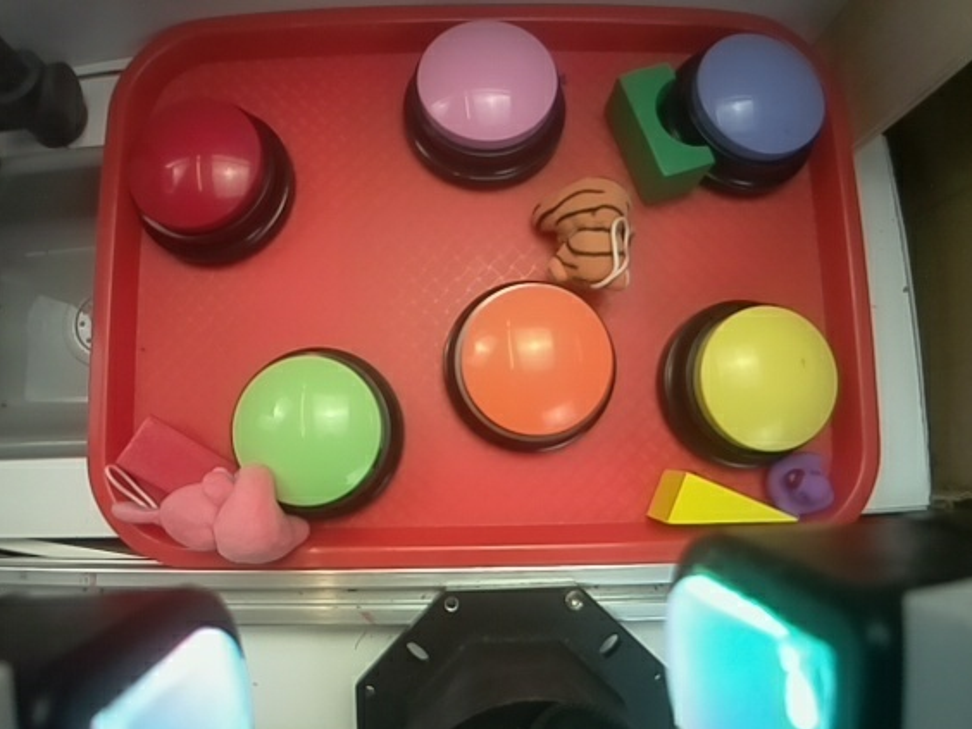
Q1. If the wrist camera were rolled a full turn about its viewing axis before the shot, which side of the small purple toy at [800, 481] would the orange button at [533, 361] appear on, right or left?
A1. Left.

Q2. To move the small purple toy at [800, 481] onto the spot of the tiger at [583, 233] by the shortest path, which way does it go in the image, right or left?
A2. Left.

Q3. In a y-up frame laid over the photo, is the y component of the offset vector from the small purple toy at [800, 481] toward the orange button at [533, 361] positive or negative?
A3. Positive.

